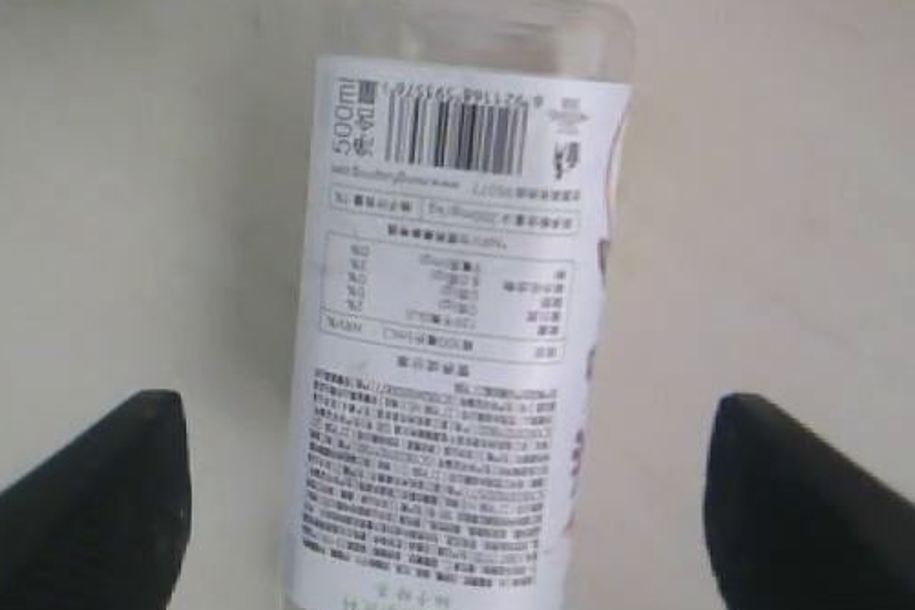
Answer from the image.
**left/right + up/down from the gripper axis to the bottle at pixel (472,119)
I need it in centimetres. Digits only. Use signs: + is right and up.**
0.3, 3.3

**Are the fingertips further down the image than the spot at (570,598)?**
no

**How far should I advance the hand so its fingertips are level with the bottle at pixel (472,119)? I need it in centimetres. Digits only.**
5.0

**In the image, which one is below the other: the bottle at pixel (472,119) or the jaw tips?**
the jaw tips

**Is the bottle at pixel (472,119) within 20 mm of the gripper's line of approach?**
no

